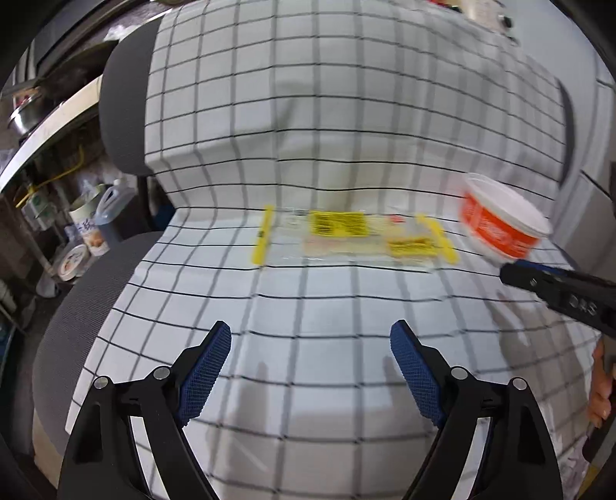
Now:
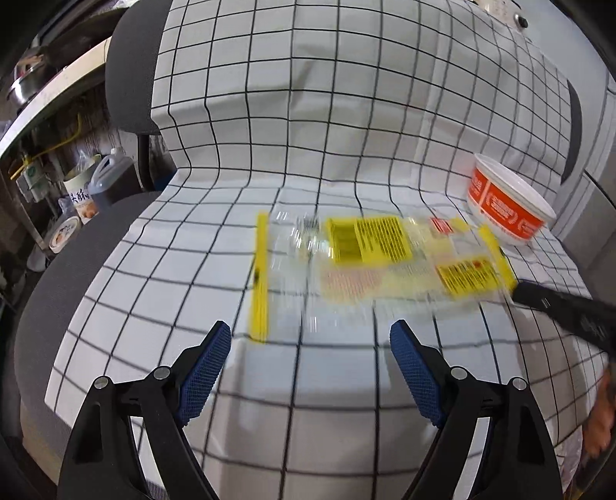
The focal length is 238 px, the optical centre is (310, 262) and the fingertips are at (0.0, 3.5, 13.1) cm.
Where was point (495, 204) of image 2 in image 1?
[487, 227]
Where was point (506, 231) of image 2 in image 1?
[500, 252]
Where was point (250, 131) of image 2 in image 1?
[241, 172]
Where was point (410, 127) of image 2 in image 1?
[398, 155]
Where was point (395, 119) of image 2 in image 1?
[382, 149]
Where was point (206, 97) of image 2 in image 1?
[196, 143]
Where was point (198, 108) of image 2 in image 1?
[189, 153]
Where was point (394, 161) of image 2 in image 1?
[385, 190]
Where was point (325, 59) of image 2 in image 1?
[307, 95]
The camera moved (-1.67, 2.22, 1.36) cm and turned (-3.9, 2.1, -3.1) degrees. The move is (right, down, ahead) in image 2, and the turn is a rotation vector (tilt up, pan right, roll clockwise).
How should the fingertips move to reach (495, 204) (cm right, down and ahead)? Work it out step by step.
In image 1: (487, 227)
Lens distortion: too large to triangulate
Estimated depth ≈ 20.9 cm
Right of the camera ≈ 21.5 cm
Down from the camera ≈ -6.8 cm
From the fingertips = (right, down, depth) - fingertips = (21.5, -6.8, 20.9) - (0.0, 3.5, 13.1) = (21.5, -10.3, 7.8) cm
Would closing now pinch that exact spot? no
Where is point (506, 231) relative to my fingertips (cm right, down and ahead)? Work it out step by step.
In image 1: (500, 252)
Lens distortion: too large to triangulate
Estimated depth ≈ 21.0 cm
Right of the camera ≈ 23.4 cm
Down from the camera ≈ -3.7 cm
From the fingertips = (right, down, depth) - fingertips = (23.4, -3.7, 21.0) - (0.0, 3.5, 13.1) = (23.4, -7.2, 7.9) cm
Would closing now pinch that exact spot? no
